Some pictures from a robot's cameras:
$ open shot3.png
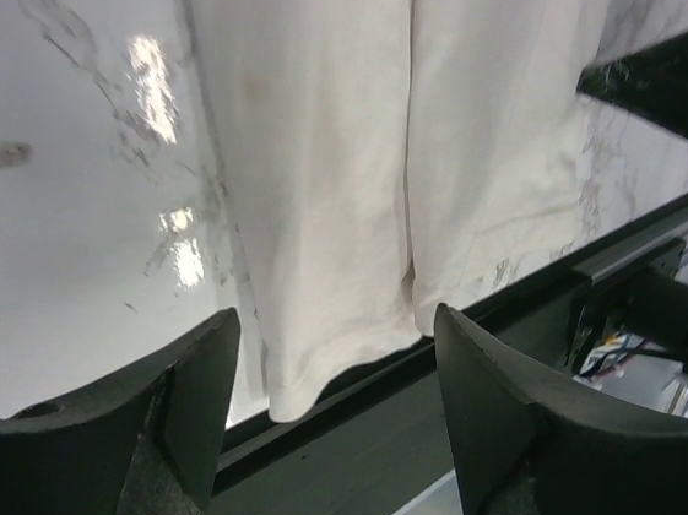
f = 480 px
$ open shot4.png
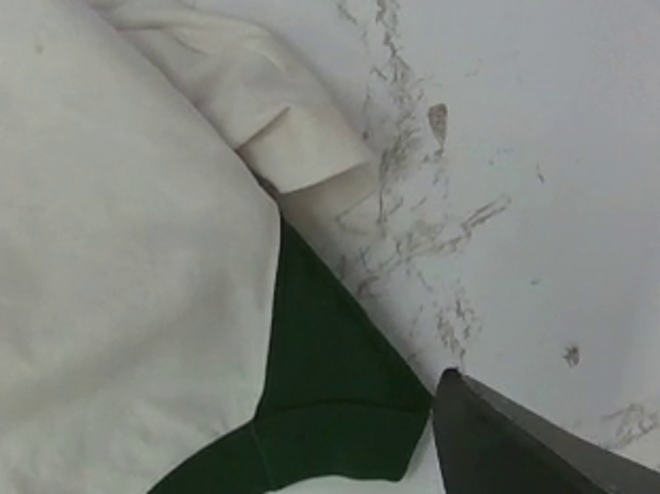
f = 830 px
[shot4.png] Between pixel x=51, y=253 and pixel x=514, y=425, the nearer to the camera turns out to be pixel x=514, y=425.
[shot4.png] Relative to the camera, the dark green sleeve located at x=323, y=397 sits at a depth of 28.8 centimetres.
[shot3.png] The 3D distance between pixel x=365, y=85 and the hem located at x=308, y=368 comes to 12.8 centimetres.
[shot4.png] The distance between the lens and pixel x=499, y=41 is 31.5 centimetres.
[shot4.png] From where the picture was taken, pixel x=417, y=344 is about 29.6 centimetres away.
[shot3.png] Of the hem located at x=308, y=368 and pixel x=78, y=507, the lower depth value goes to pixel x=78, y=507.
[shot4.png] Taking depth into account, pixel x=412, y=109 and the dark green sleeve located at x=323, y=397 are 11.2 centimetres apart.
